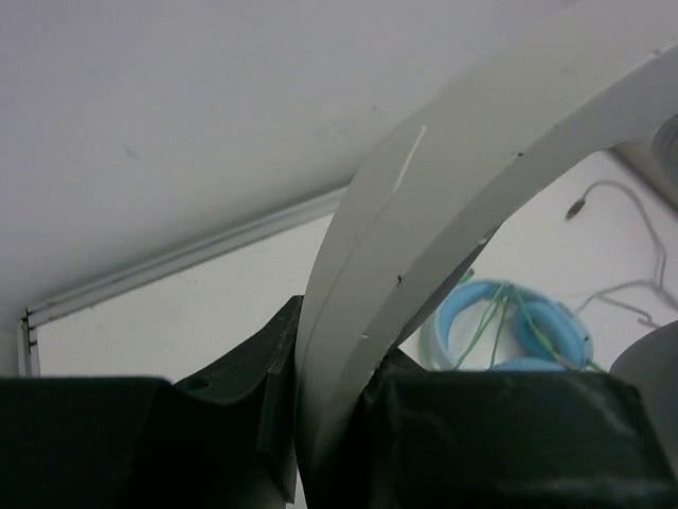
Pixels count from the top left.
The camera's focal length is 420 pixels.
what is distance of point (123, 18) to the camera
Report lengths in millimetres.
Approx. 459 millimetres

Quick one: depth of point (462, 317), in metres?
Approx. 0.665 metres

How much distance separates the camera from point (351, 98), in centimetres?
Approx. 68.1 centimetres

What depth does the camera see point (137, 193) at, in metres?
Approx. 0.649 metres

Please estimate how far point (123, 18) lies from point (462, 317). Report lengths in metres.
Approx. 0.606 metres

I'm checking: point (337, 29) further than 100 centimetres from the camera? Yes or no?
No

